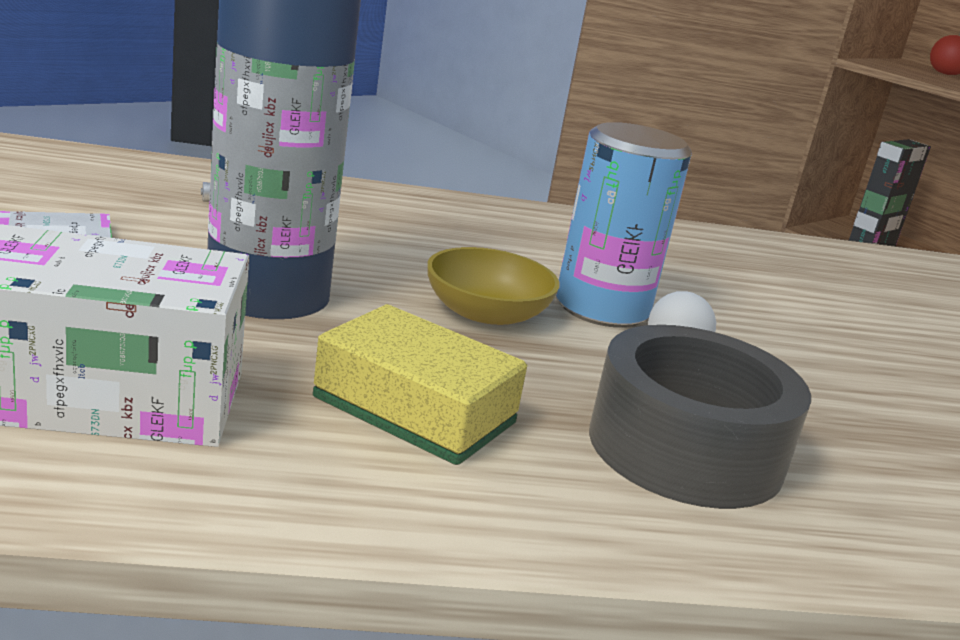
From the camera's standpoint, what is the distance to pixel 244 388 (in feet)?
1.69

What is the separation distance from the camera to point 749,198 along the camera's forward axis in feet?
5.69

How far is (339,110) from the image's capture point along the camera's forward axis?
0.56m

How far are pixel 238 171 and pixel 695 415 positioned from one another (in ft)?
0.92

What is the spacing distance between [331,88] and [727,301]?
0.34 metres

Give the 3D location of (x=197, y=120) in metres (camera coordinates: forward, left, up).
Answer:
(3.619, 1.021, 0.721)

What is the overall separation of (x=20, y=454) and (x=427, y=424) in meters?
0.18

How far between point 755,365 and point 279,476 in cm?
25.5

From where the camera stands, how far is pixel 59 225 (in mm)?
643

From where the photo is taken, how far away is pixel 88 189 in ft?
2.41

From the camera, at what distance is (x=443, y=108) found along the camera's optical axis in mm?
4467

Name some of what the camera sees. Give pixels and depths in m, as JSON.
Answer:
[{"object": "bowl", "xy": [491, 281], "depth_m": 0.675}]

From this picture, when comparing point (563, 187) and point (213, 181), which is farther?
point (563, 187)

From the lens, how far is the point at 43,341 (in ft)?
1.43

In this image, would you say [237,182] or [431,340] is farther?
[237,182]

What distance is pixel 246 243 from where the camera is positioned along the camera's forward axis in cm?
57.1

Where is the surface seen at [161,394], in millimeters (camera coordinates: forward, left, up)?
(449, 143, -33)

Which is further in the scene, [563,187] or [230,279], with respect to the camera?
[563,187]
